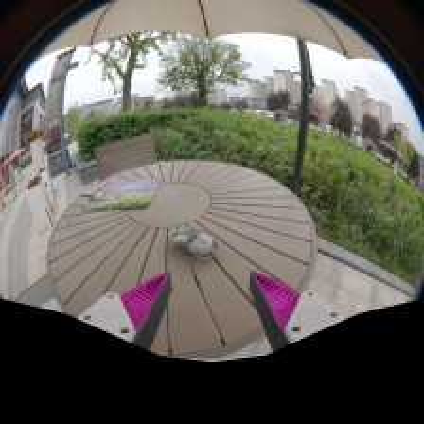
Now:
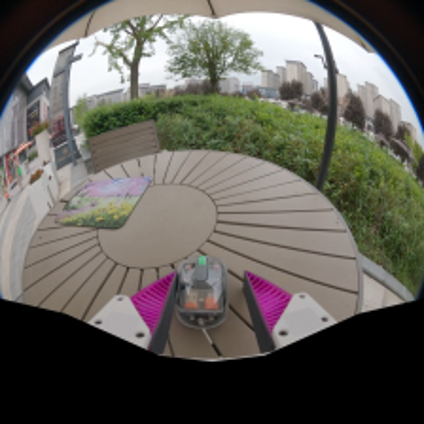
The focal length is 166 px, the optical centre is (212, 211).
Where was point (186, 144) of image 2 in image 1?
[177, 156]
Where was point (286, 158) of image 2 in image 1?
[268, 166]
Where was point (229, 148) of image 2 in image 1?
[217, 159]
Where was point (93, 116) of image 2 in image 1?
[88, 126]
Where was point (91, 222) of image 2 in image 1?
[121, 206]
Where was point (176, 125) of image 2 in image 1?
[167, 138]
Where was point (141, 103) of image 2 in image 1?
[133, 115]
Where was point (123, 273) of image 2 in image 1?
[155, 231]
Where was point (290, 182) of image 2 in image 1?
[263, 181]
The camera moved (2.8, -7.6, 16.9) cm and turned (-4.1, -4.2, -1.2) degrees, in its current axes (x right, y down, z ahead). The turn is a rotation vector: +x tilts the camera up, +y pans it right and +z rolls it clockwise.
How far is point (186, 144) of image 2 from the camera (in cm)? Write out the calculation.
Match in image 1: (177, 156)
Lens distortion: too large to triangulate
Depth ~ 243.0 cm
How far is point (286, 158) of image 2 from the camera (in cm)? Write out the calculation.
Match in image 1: (268, 166)
Lens distortion: too large to triangulate
Depth ~ 150.6 cm
